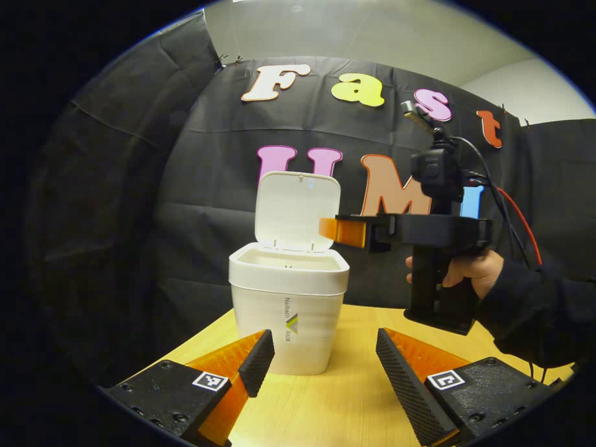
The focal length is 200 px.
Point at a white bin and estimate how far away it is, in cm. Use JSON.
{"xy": [287, 271], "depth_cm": 26.7}
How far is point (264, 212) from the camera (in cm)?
44.1
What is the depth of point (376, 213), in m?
0.70
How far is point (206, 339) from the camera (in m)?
0.35
